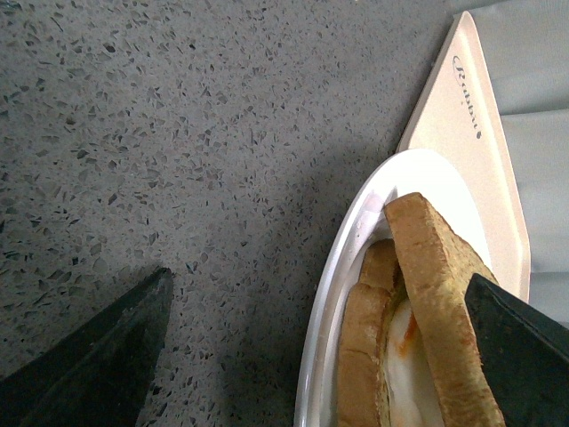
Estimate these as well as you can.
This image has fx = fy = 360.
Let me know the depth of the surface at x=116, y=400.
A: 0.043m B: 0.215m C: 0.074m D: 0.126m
C: 0.074m
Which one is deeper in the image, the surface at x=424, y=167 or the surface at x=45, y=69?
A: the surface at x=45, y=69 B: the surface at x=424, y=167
B: the surface at x=424, y=167
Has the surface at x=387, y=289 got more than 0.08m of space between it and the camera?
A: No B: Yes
B: Yes
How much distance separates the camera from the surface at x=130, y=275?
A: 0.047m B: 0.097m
B: 0.097m
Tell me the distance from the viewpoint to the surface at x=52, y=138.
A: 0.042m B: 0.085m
B: 0.085m
